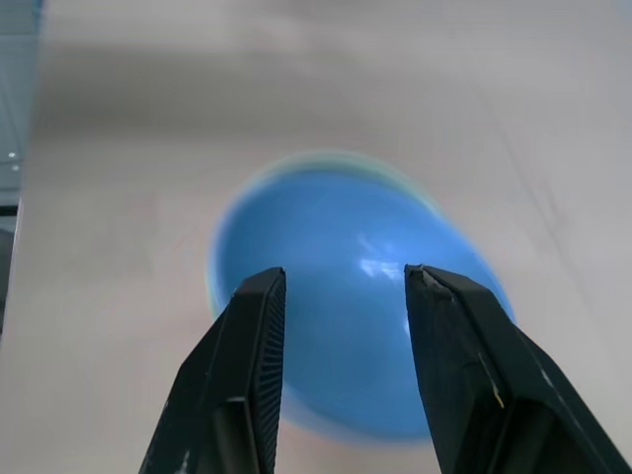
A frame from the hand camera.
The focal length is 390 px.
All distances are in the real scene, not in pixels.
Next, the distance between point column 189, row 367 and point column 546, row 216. roughly 36.9 cm
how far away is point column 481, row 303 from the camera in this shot The camera is 7.0 cm from point column 481, row 303.
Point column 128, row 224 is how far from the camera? That's 23.2 cm.
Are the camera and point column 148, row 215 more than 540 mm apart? no
